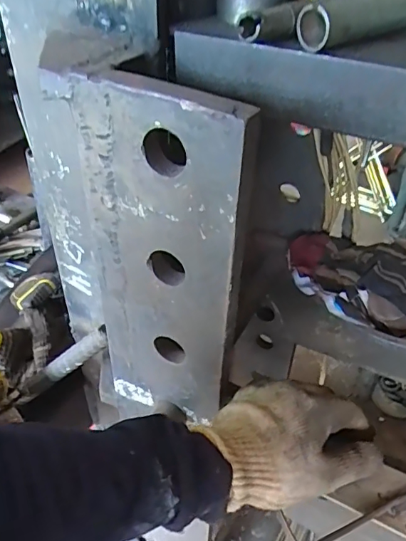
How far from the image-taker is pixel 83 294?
586mm

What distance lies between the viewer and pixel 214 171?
0.293m

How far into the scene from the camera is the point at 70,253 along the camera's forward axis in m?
0.548

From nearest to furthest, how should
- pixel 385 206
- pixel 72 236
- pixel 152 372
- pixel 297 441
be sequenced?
pixel 297 441 < pixel 152 372 < pixel 72 236 < pixel 385 206

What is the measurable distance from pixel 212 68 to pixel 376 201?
227.3cm

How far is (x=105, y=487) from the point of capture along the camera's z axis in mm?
310

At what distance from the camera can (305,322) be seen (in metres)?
0.714

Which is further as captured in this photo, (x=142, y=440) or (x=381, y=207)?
(x=381, y=207)

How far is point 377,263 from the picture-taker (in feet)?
1.845

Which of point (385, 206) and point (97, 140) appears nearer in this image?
point (97, 140)

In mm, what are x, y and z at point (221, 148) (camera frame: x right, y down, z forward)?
(10, -70, 280)

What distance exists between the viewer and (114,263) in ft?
1.297

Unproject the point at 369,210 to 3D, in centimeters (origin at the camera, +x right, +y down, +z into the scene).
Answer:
(85.4, -30.8, 249.2)

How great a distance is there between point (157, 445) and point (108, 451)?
0.033 meters

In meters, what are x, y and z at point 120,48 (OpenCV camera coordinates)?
(-0.060, -0.160, 0.352)

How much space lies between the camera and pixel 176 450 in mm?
328

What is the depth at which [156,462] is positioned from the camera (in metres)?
0.323

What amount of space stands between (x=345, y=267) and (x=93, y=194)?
34.1 cm

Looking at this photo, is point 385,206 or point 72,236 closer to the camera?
point 72,236

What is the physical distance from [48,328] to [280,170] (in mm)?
371

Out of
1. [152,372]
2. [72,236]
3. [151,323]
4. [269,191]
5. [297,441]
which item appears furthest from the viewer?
[269,191]

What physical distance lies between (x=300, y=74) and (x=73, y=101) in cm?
15.1

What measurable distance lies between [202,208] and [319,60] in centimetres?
12.1
